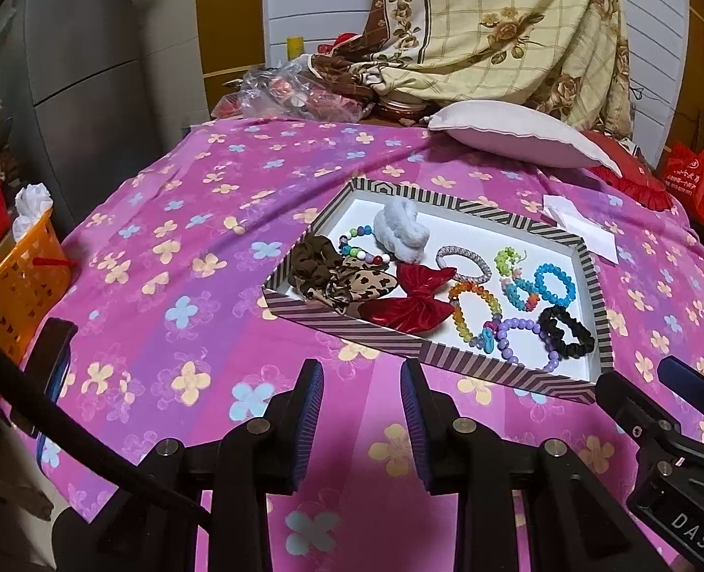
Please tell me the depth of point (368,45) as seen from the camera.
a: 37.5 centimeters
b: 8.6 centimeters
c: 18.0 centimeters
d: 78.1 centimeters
d
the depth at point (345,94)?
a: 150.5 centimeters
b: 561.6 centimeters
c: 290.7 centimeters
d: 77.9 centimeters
d
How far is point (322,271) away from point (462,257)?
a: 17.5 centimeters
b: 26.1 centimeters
a
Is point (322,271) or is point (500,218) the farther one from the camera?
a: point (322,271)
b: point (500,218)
b
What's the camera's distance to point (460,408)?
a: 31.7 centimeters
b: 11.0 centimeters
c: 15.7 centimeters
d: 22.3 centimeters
d
